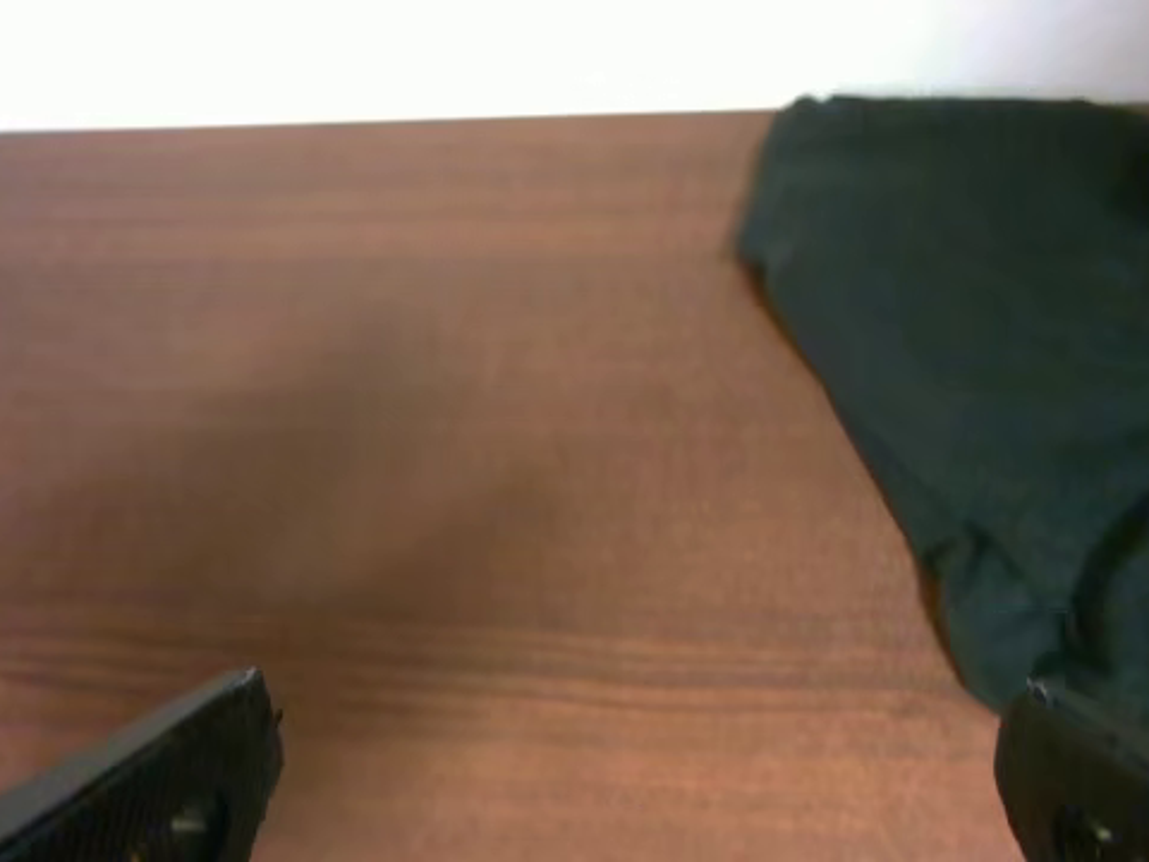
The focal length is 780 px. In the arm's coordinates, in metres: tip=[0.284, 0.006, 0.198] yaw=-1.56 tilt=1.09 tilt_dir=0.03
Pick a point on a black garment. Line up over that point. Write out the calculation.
Black garment: pixel (1087, 288)
Going straight down, the gripper lands: below the image
Error right in the image ~ 0.232 m
Error up in the image ~ 0.285 m
Image right, in the arm's axes = (cos(yaw), sin(yaw)) = (cos(-1.56), sin(-1.56)) = (0.011, -1.000)
Image up, in the arm's axes = (-sin(yaw), cos(yaw)) = (1.000, 0.011)
Move = error right * image right + error up * image up = 0.232 * (0.011, -1.000) + 0.285 * (1.000, 0.011) = (0.288, -0.229) m
Target = tip + move = (0.284, 0.006) + (0.288, -0.229) = (0.572, -0.223) m
Distance to move = sqrt(0.288**2 + (-0.229)**2) = 0.368 m
Lined up to begin with (within 0.02 m)? 0.368 >= 0.02, so no
